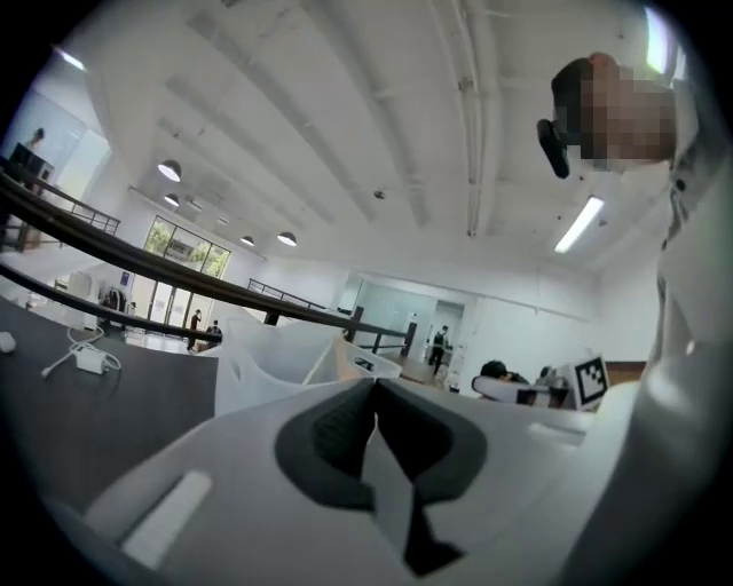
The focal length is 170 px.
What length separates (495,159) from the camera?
1.638m

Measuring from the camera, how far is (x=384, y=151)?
7.885ft

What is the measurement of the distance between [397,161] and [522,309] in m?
3.559

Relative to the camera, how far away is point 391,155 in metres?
2.292

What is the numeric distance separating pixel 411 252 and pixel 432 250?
476 millimetres

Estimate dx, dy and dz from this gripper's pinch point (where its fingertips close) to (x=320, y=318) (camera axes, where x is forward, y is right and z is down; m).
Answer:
(0.945, -0.338, 0.119)

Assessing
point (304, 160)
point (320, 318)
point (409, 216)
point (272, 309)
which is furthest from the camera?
point (409, 216)

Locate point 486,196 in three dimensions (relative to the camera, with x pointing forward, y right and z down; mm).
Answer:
(2322, 1862, -1566)

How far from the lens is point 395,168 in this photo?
2.529m

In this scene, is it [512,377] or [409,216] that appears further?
[409,216]

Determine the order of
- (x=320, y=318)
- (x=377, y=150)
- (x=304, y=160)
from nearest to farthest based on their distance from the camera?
(x=320, y=318) → (x=377, y=150) → (x=304, y=160)

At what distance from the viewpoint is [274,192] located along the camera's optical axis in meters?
4.023

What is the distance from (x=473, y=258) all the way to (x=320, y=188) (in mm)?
3824

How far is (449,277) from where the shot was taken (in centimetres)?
343.1

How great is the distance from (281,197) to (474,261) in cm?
517.9

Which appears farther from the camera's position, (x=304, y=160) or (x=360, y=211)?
(x=360, y=211)

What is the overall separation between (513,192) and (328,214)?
4426 mm

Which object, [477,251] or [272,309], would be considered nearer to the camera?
[272,309]

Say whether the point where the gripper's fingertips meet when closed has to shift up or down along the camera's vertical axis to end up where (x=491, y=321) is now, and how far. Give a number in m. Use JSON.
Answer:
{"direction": "down", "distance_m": 0.534}

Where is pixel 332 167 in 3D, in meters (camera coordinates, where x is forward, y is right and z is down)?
(2.945, -0.787, -2.457)

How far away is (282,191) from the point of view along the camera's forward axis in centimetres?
390.9

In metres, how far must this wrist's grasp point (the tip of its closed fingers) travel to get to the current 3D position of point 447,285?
3.650

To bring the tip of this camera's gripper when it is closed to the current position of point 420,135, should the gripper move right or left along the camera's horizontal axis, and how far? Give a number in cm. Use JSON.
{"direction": "right", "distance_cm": 69.0}

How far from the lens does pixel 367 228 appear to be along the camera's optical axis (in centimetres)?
459.7

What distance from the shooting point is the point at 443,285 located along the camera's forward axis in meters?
3.442

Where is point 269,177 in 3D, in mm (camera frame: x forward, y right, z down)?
(3459, -2549, -2826)

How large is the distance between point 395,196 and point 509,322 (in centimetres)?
345.1
